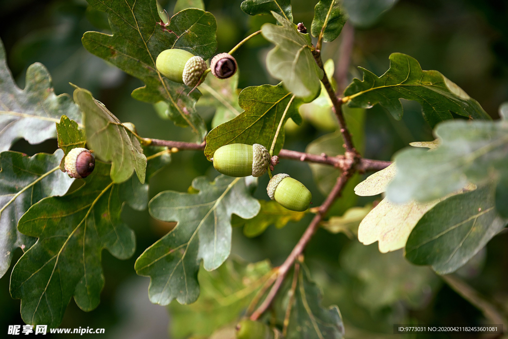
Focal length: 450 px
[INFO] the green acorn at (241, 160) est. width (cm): 1.4
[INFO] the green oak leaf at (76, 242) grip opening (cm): 5.0
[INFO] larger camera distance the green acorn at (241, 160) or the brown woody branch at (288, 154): brown woody branch
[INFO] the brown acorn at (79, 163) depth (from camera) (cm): 19.8
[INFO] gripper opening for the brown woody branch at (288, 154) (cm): 0.4
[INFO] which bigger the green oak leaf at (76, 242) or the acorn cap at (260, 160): green oak leaf
